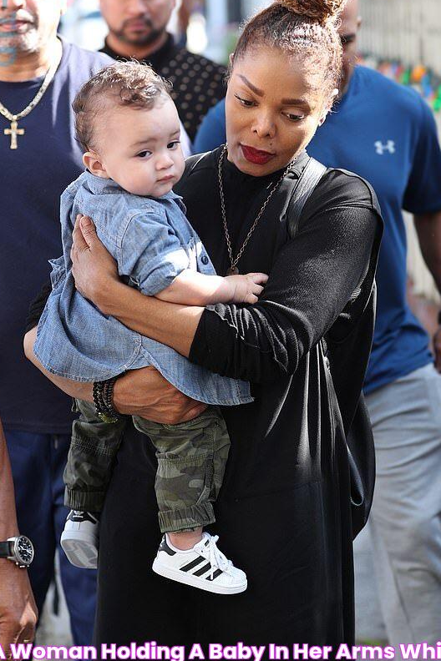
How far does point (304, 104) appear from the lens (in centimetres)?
242

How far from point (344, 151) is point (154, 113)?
4.10 feet

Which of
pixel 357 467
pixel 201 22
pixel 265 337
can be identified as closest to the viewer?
pixel 265 337

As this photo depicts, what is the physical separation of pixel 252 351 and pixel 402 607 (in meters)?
1.82

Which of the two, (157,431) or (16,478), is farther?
(16,478)

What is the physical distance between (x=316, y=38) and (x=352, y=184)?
1.04 ft

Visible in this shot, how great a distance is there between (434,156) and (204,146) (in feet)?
2.69

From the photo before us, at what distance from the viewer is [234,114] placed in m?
2.47

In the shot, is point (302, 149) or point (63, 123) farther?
point (63, 123)

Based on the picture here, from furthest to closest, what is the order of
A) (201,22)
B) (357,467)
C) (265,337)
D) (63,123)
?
(201,22) > (63,123) > (357,467) > (265,337)

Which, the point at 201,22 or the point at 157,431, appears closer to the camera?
the point at 157,431

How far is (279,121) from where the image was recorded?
7.95ft

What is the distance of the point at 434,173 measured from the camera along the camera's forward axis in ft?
12.6

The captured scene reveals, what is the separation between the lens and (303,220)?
94.4 inches

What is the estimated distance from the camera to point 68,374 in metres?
2.45

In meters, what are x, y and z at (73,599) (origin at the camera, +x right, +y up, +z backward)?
(-0.43, -0.80, -3.45)

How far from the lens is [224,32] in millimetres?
23864

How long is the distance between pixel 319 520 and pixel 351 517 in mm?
193

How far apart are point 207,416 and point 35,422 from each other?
104 centimetres

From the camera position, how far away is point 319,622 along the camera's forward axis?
2.47 meters

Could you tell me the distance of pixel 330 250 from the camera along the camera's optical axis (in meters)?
2.32

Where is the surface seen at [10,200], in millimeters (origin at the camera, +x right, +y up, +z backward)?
(-588, 364, -3248)

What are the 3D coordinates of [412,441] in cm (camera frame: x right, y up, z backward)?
(62, -36, -375)
